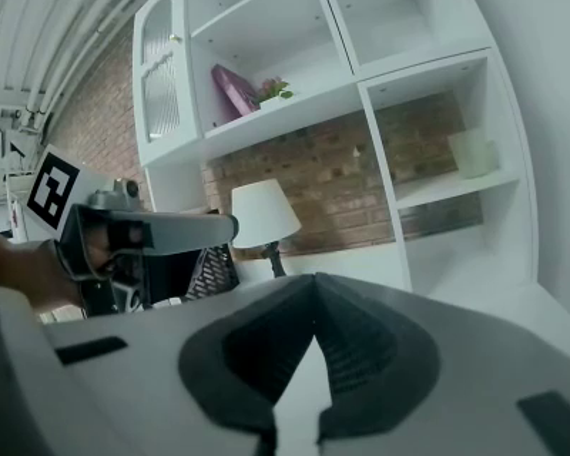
Quick sanity check: the surface at (261, 80) more than 20 inches out from the camera? True or false? Answer: True.
Is it the case that the surface at (451, 268) lies farther from the camera than the spot located at (476, 153)? True or false? Answer: True.
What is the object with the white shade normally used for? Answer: Lighting a room
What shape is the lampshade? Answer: The lampshade is a tapered cone shape with a flat top, narrower at the top than at the bottom.
Say how much deeper the surface at (332, 220) sits than the surface at (280, 99). Tell me briefly. Answer: 9.2 inches more distance.
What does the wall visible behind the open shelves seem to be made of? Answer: Brick
